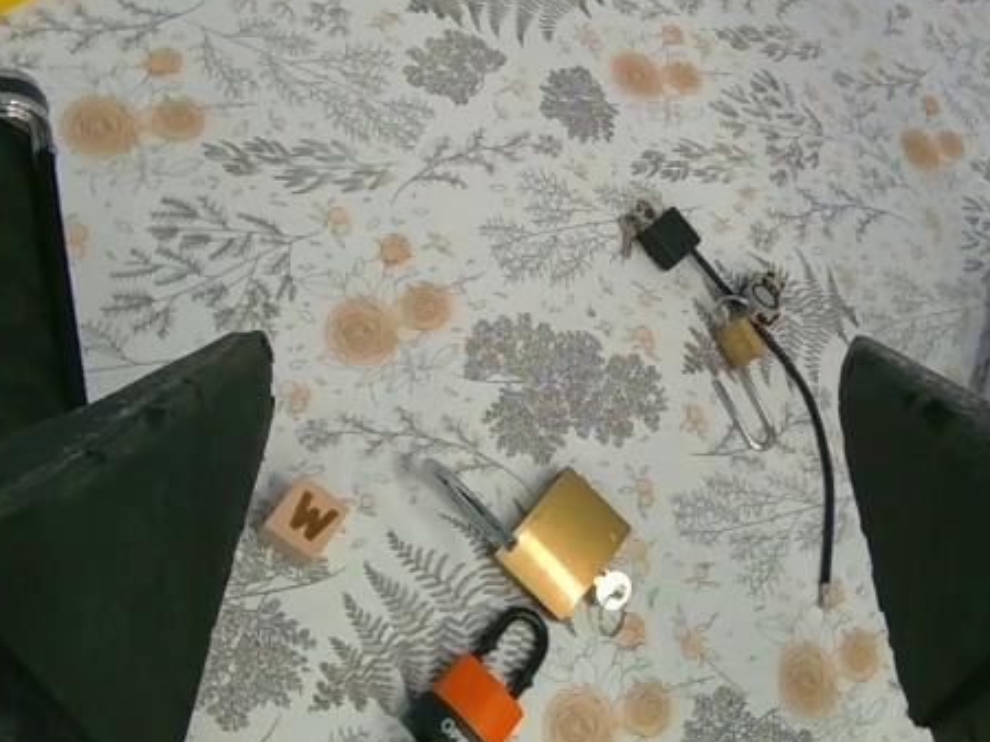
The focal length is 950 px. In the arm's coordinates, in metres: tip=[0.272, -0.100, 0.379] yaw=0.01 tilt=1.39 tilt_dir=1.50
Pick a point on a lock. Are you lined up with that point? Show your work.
Lock: pixel (476, 714)
Going straight down, the gripper lands at: (250, 615)
Error right in the image ≈ 0.108 m
Error up in the image ≈ -0.041 m
Image right, in the arm's axes = (cos(yaw), sin(yaw)) = (cos(0.01), sin(0.01)) = (1.000, 0.010)
Image up, in the arm's axes = (-sin(yaw), cos(yaw)) = (-0.010, 1.000)
Move = error right × image right + error up × image up = 0.108 × (1.000, 0.010) + (-0.041) × (-0.010, 1.000) = (0.108, -0.040) m
Target = tip + move = (0.272, -0.100) + (0.108, -0.040) = (0.380, -0.140) m
Distance to move = √(0.108² + (-0.040)²) = 0.115 m
Lined up (within 0.02 m)? 0.115 ≥ 0.02, so no
